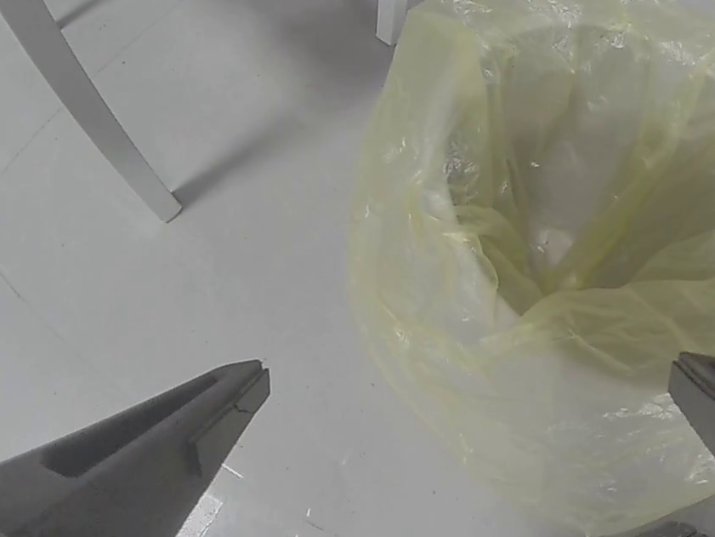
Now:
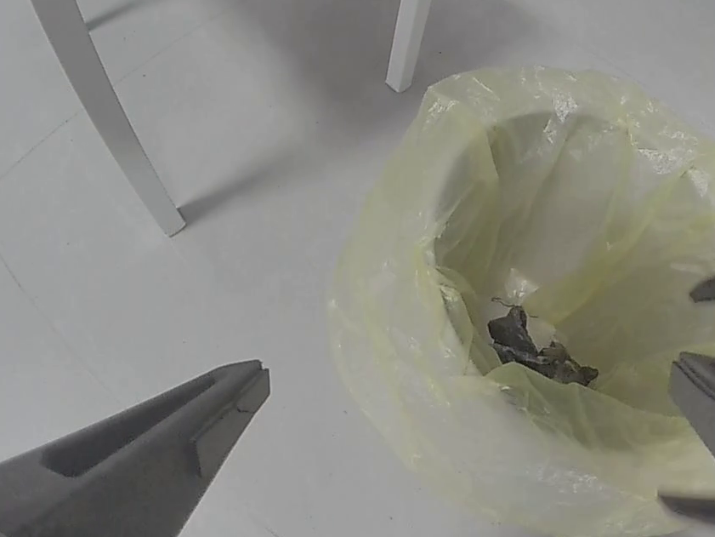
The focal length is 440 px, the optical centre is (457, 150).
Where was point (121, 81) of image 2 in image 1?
[99, 72]
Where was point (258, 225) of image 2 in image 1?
[258, 199]
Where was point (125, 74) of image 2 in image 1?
[103, 64]
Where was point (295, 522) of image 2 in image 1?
[332, 508]
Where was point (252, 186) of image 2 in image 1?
[247, 159]
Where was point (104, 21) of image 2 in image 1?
[76, 16]
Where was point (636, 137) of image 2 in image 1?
[654, 46]
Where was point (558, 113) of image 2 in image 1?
[561, 26]
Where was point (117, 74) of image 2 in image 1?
[95, 66]
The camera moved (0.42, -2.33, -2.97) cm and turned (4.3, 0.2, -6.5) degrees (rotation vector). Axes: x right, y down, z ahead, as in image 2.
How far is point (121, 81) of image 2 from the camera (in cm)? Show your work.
Match in image 1: (99, 72)
Lens distortion: too large to triangulate
Depth ~ 48.7 cm
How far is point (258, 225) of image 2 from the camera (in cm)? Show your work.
Match in image 1: (258, 199)
Lens distortion: too large to triangulate
Depth ~ 43.8 cm
